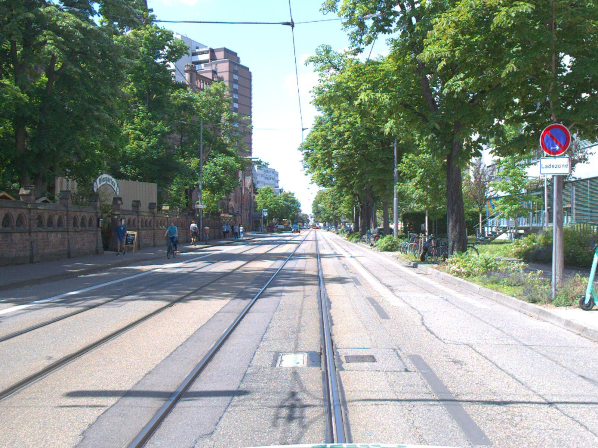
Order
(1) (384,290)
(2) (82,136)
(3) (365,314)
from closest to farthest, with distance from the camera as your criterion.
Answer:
(3) (365,314)
(1) (384,290)
(2) (82,136)

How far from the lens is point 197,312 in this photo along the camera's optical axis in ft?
35.9

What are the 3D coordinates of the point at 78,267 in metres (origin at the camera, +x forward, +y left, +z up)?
(23.69, 8.48, -1.58)

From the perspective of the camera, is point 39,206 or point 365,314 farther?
point 39,206

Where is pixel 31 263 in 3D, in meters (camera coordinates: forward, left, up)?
(23.56, 10.21, -1.42)

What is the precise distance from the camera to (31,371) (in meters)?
6.60

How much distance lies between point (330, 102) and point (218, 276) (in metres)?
8.89

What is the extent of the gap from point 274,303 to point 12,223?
14274mm

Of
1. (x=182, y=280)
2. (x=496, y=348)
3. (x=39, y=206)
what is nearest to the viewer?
(x=496, y=348)

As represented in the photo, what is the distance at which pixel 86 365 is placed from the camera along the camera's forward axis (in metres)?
6.78

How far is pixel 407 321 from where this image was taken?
9872 mm

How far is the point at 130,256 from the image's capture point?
32074mm

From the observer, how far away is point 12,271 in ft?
67.3

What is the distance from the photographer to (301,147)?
5967cm

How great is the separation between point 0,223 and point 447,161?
1586cm

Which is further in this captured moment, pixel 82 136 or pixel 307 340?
pixel 82 136

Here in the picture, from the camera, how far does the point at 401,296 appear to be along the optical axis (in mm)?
13644

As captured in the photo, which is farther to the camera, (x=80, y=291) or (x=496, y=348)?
(x=80, y=291)

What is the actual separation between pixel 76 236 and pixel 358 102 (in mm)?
14449

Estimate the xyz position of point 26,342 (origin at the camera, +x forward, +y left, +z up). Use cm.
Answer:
(830, 365, -152)

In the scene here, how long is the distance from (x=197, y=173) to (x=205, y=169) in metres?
1.64

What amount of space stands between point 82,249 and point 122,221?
3.23m

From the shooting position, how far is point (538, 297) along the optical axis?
11.9 m
